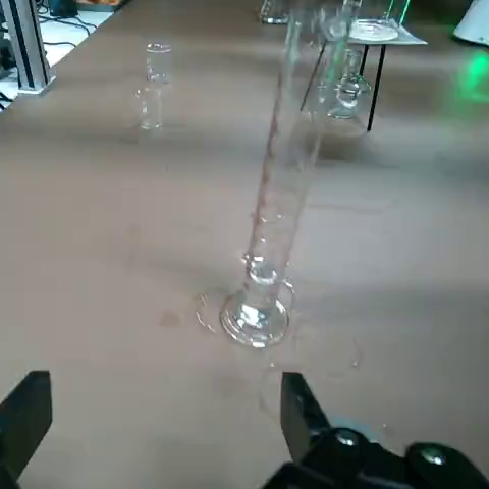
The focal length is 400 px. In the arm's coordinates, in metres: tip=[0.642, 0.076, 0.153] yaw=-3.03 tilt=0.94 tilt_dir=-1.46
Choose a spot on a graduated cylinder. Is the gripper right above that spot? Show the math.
Graduated cylinder: at (264, 276)
Spot straight below the gripper: (177, 485)
Gap right in the picture ~ 0.063 m
Gap up in the picture ~ 0.124 m
Picture right, in the arm's axes = (cos(yaw), sin(yaw)) = (cos(-3.03), sin(-3.03)) = (-0.994, -0.111)
Picture up, in the arm's axes = (-sin(yaw), cos(yaw)) = (0.111, -0.994)
Move = gap right * picture right + gap up * picture up = 0.063 * (-0.994, -0.111) + 0.124 * (0.111, -0.994) = (-0.049, -0.130) m
New position = tip + move = (0.642, 0.076) + (-0.049, -0.130) = (0.593, -0.054) m
Distance to move = sqrt((-0.049)**2 + (-0.130)**2) = 0.139 m
Lined up (within 0.02 m)? 0.139 >= 0.02, so no
